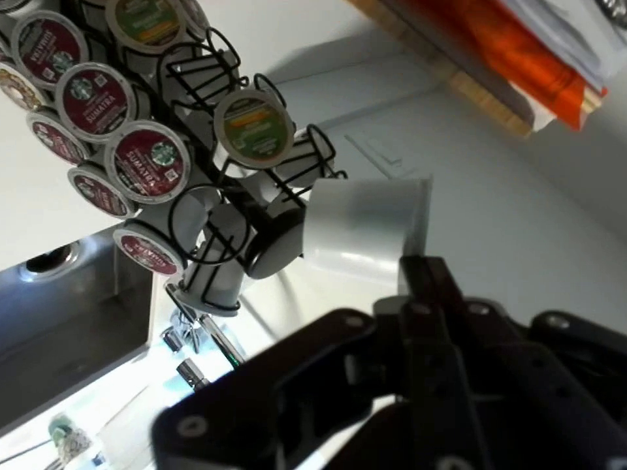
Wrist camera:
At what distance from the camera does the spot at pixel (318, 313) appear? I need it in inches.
33.2
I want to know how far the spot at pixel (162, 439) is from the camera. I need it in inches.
3.2
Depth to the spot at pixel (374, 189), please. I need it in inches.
7.1
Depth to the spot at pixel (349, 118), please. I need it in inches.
32.6
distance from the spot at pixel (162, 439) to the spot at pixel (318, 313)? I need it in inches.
30.3
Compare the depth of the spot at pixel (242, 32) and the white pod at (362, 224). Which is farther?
spot at pixel (242, 32)
